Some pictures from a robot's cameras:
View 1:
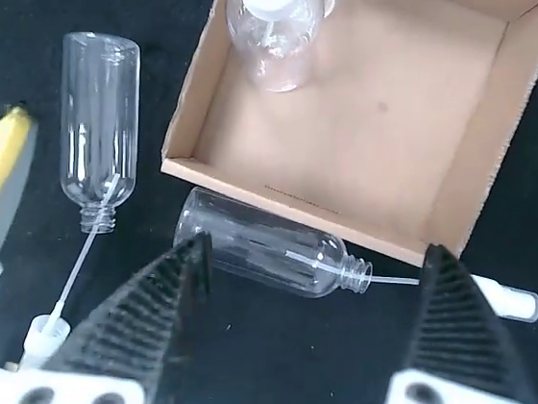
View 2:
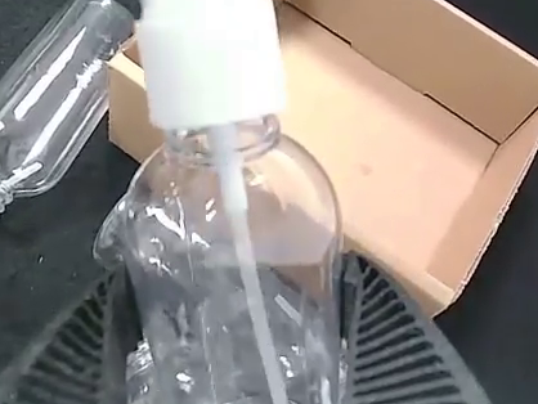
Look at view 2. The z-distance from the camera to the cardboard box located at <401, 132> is 12.4 in.
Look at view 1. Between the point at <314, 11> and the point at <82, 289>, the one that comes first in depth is the point at <314, 11>.
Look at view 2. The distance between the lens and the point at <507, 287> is 11.0 in.
